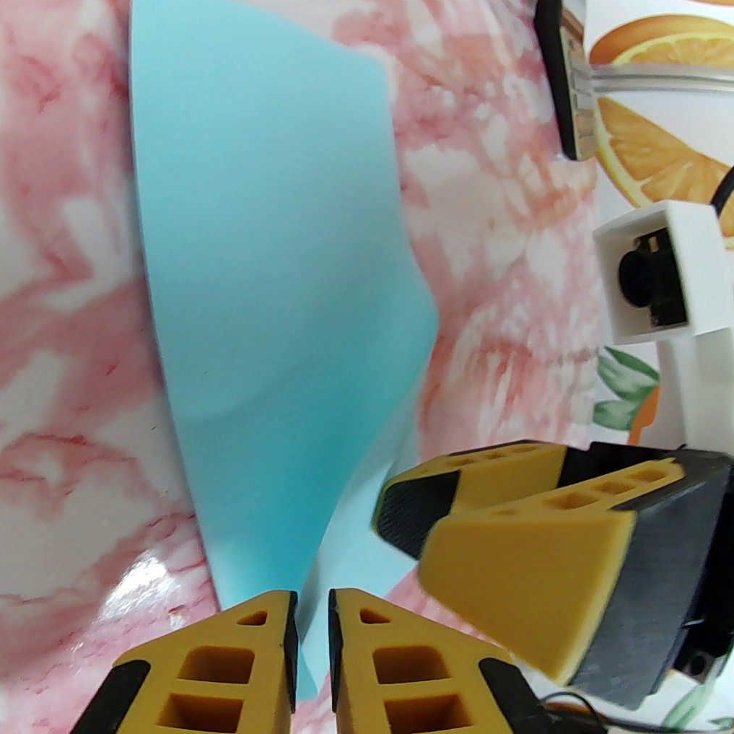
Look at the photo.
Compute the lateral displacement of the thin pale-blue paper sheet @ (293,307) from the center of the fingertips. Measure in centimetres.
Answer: 0.3 cm to the right
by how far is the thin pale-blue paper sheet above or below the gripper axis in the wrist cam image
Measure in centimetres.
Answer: 4.0 cm up
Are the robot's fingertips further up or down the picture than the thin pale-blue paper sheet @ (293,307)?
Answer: down
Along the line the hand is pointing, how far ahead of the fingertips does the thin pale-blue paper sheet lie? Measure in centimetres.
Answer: approximately 5.5 cm
